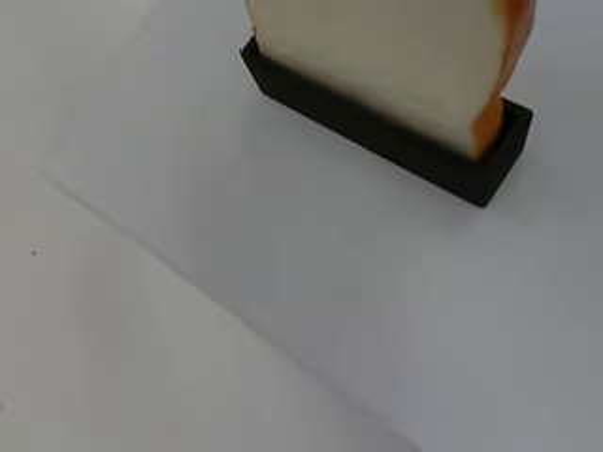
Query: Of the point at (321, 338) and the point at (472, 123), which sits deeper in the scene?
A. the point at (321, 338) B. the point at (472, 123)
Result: A
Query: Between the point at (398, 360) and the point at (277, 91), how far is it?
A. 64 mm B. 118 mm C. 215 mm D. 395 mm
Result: B
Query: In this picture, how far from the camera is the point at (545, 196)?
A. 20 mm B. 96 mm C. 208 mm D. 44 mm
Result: C
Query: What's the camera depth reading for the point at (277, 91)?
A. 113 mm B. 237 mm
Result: B
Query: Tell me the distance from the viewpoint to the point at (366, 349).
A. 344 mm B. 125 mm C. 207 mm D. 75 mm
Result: C
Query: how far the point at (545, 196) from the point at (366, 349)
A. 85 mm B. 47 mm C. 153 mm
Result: A
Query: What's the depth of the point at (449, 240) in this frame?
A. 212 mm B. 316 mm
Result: A
